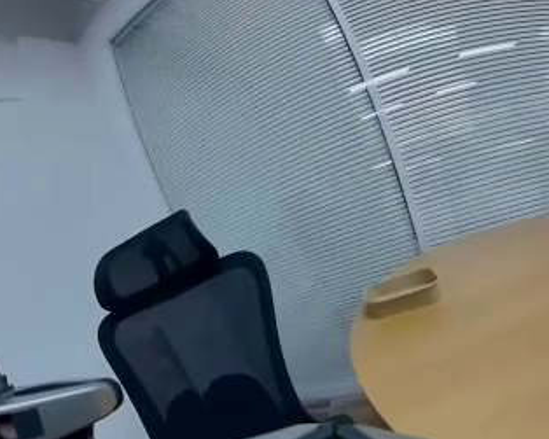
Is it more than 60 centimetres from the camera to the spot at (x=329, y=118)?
Yes
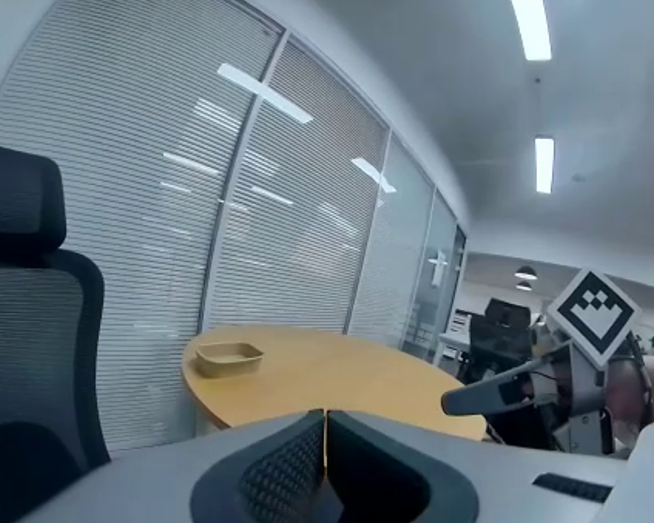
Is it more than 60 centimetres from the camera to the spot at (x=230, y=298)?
Yes
